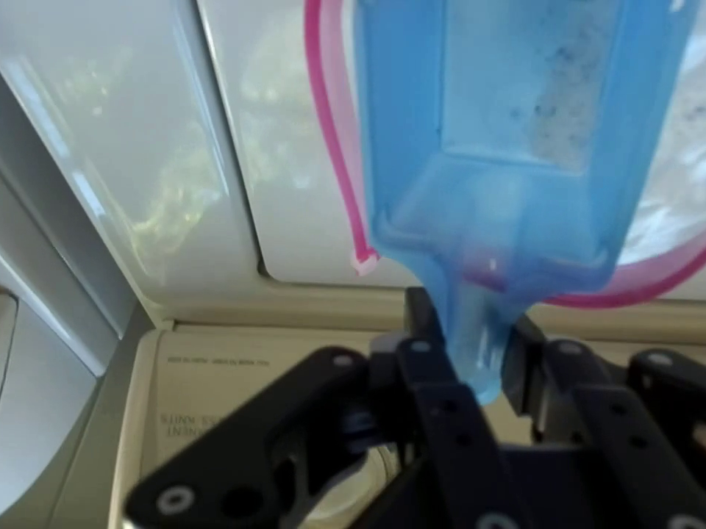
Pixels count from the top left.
Say the depth of pixel (559, 499). (in millimetres) Roughly is fine.
About 83mm.

In this image, is pixel (524, 358) over 230mm away from the camera? Yes or no?
no

Looking at this photo, what's the depth of pixel (92, 349) in millimetres? Roughly is fine.
Depth: 439mm.

Compute the depth of pixel (279, 95) in camera coordinates. (in millimetres) Roughly is fine.
The camera is 222mm from pixel (279, 95).

Is pixel (518, 380) nearer the camera than pixel (58, 107), or is it the reverse?
I'd say pixel (518, 380).

